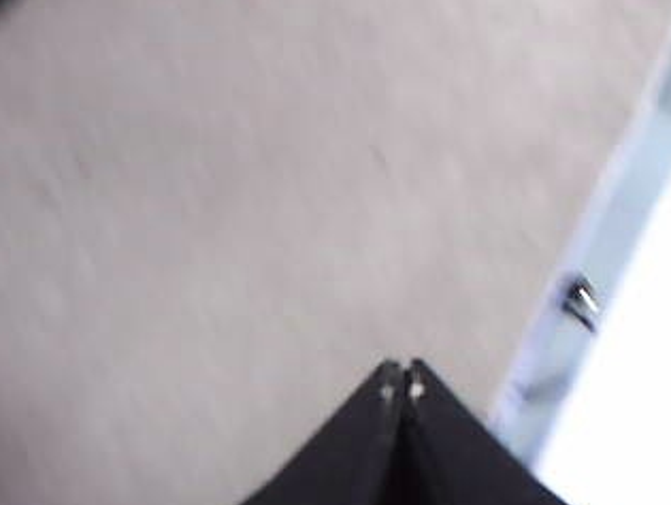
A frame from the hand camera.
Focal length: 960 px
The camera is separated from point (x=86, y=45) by 56 centimeters.
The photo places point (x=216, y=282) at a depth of 51 centimeters.
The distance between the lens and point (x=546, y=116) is 62 centimeters.
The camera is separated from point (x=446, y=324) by 53 centimeters.
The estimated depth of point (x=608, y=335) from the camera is 55 centimeters.
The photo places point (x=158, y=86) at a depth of 56 centimeters.
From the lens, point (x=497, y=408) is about 51 centimeters away.
